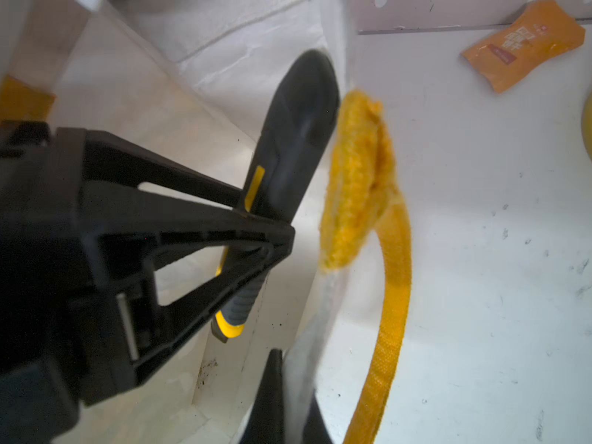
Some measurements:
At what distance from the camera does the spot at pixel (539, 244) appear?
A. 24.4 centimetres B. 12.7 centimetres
A
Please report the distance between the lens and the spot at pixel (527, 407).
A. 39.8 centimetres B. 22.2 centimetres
B
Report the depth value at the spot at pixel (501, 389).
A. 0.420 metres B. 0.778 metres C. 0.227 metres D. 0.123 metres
C
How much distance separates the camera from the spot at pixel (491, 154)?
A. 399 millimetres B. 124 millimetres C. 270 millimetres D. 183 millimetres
C
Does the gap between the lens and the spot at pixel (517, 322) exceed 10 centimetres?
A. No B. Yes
B
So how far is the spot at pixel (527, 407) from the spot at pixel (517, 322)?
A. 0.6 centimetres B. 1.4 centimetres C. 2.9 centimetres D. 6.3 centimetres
D
